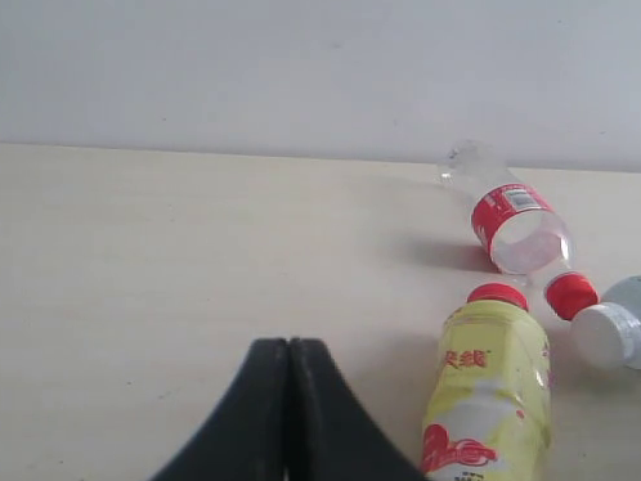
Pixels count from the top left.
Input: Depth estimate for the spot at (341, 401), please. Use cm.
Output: 9.3 cm
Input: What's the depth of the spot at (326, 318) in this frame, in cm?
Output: 45.9 cm
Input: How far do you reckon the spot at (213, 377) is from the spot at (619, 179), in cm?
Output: 56.5 cm
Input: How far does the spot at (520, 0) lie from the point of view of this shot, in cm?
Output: 65.0 cm
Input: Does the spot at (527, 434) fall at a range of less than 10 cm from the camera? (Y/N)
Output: N
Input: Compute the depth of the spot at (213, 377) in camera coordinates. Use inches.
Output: 15.5 in
